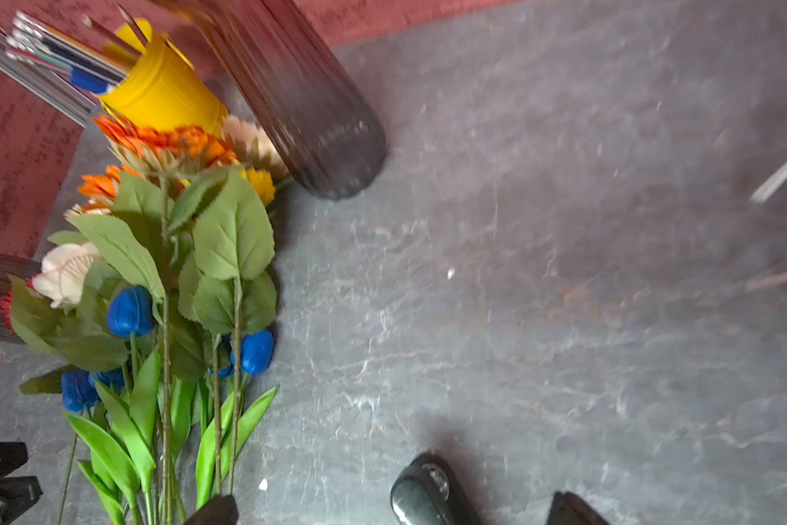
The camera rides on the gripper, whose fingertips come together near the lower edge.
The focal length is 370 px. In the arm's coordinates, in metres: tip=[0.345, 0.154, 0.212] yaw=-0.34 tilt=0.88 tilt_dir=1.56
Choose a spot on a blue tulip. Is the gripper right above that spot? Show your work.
Blue tulip: at (129, 316)
Going straight down, the gripper lands at: (487, 478)
Gap right in the picture ≈ -0.281 m
Gap up in the picture ≈ 0.116 m
Picture right, in the arm's axes = (cos(yaw), sin(yaw)) = (cos(-0.34), sin(-0.34)) = (0.943, -0.333)
Picture up, in the arm's axes = (-sin(yaw), cos(yaw)) = (0.333, 0.943)
Move = gap right * picture right + gap up * picture up = -0.281 * (0.943, -0.333) + 0.116 * (0.333, 0.943) = (-0.226, 0.203) m
Target = tip + move = (0.345, 0.154) + (-0.226, 0.203) = (0.119, 0.357) m
Length of the move = sqrt((-0.226)^2 + 0.203^2) = 0.304 m
Lined up (within 0.02 m)? 0.304 >= 0.02, so no
